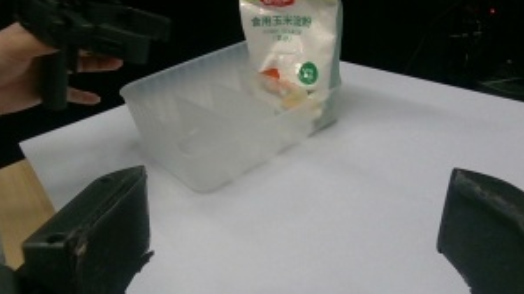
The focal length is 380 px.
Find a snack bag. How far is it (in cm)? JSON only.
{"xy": [289, 0], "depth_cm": 42.1}
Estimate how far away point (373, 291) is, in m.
0.273
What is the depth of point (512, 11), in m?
1.835
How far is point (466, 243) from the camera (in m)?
0.087
